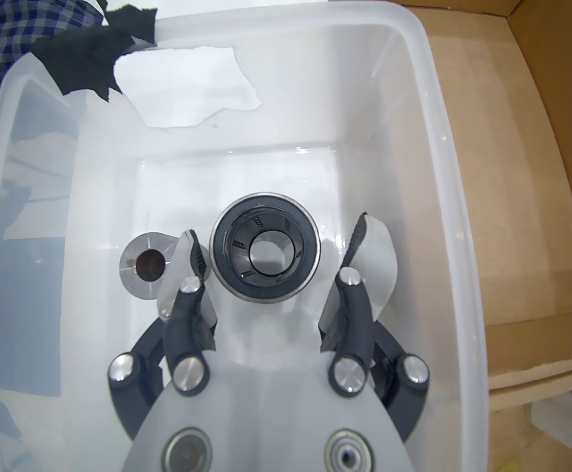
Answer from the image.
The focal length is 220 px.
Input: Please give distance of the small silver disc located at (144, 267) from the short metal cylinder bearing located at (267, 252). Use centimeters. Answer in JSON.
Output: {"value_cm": 8}
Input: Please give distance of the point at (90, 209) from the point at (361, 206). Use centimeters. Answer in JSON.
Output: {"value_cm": 22}
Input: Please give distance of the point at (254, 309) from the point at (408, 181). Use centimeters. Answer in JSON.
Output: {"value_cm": 13}
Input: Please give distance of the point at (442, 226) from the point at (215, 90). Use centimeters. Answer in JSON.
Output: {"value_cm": 13}
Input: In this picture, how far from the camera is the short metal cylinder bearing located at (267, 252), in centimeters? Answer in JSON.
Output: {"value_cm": 17}
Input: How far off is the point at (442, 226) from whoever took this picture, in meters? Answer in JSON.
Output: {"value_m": 0.07}
